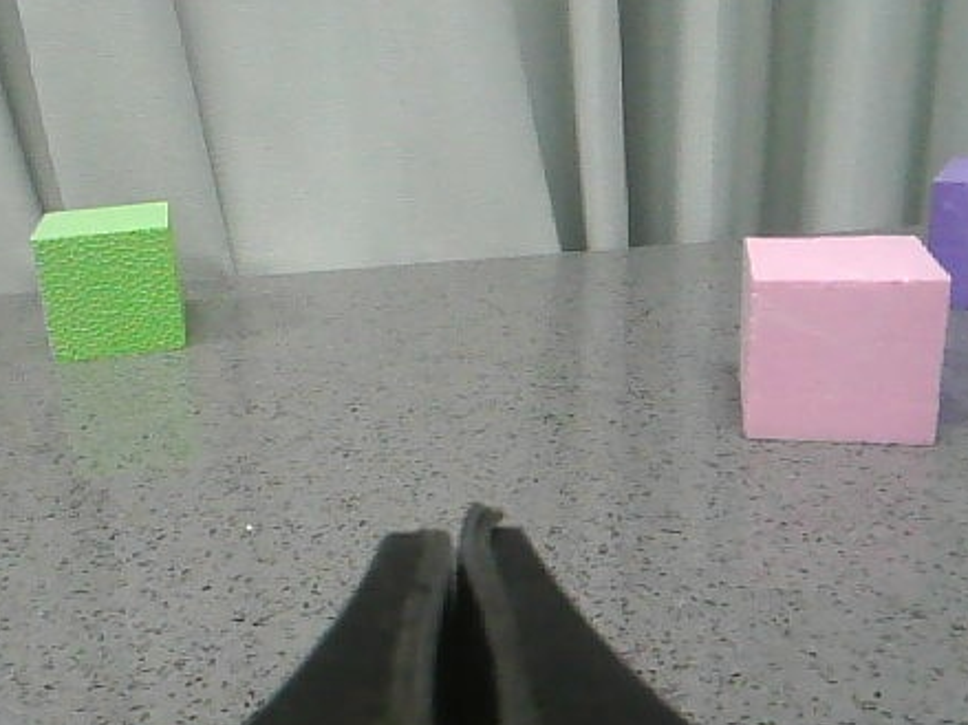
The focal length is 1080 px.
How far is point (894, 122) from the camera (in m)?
0.644
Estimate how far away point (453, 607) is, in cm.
11.2
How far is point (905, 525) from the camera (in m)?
0.324
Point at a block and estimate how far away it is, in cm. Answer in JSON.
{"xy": [843, 311], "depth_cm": 36.4}
